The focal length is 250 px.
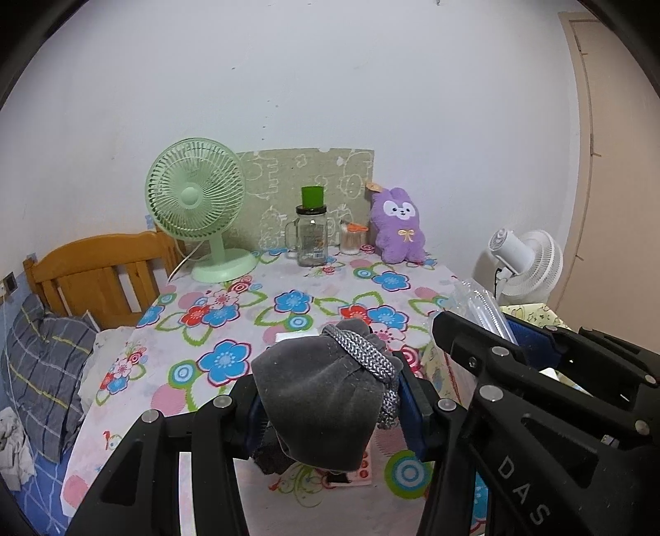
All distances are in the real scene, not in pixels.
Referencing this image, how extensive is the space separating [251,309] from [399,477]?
0.372 metres

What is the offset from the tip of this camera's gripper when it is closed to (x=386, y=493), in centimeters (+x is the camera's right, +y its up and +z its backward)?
(5.2, -16.1, -5.0)

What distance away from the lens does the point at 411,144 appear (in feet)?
2.078

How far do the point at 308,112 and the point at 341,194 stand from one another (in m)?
0.257

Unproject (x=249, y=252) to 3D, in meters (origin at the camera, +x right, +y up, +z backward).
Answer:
(-0.225, 0.098, -0.655)

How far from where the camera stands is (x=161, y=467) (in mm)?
45

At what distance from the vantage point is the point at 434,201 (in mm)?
731

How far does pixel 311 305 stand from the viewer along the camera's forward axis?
0.469 meters

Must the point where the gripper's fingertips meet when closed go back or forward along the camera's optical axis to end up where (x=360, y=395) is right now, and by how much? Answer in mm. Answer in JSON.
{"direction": "back", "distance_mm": 48}

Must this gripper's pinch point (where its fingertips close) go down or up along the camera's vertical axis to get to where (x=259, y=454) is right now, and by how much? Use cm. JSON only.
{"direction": "down", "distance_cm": 10.4}

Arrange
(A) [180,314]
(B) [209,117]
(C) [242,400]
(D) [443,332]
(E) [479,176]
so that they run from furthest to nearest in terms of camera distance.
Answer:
(E) [479,176] > (B) [209,117] > (A) [180,314] > (D) [443,332] > (C) [242,400]

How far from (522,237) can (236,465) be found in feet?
3.320

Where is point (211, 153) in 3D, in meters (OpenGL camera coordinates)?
(-0.225, 0.251, -0.385)

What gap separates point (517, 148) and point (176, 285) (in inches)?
46.88

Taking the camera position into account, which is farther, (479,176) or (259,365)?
(479,176)

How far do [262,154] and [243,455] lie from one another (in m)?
0.692

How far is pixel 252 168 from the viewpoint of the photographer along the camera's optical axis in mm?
608

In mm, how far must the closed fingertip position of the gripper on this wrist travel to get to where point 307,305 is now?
341

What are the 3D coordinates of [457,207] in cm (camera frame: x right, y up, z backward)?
(41.7, 27.1, -74.8)

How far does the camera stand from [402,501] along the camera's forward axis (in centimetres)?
17.1

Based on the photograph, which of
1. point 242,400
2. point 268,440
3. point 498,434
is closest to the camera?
point 498,434

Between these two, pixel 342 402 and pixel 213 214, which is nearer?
pixel 342 402

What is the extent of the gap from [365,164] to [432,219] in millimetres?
284

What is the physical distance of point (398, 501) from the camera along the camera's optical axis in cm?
17.1

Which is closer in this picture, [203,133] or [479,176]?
[203,133]

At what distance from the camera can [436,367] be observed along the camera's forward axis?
0.906 ft

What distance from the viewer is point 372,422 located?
7.9 centimetres
